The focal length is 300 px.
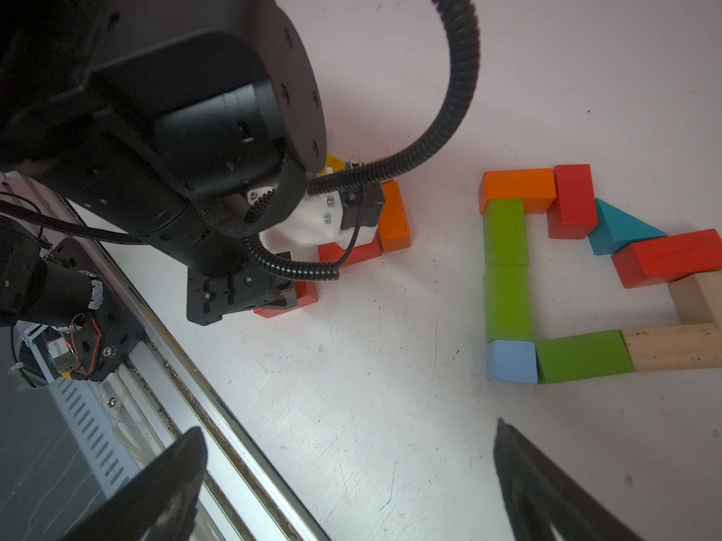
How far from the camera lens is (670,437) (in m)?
0.24

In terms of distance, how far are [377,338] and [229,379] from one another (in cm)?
15.9

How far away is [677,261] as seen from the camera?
0.820 feet

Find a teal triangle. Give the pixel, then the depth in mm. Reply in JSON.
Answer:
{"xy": [617, 228], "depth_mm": 264}

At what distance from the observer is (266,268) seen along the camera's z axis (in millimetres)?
185

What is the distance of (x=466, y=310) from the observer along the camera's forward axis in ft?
0.97

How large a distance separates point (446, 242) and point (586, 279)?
0.421 ft

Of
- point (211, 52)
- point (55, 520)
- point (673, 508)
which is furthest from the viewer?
point (55, 520)

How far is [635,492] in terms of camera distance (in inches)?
9.15

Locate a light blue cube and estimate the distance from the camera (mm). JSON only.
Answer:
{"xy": [511, 360], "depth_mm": 248}

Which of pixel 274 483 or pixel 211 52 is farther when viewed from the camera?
pixel 274 483

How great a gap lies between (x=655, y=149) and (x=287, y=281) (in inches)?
15.09

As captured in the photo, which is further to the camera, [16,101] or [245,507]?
[245,507]

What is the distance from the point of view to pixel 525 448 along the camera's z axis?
0.280 ft

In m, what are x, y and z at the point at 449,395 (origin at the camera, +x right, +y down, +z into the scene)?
(0.079, 0.104, 0.274)

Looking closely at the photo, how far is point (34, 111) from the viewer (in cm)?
9.7

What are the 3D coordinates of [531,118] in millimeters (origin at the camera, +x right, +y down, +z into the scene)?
(192, -161, 349)

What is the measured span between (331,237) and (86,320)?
32.4 centimetres

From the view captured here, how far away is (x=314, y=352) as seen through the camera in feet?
1.00
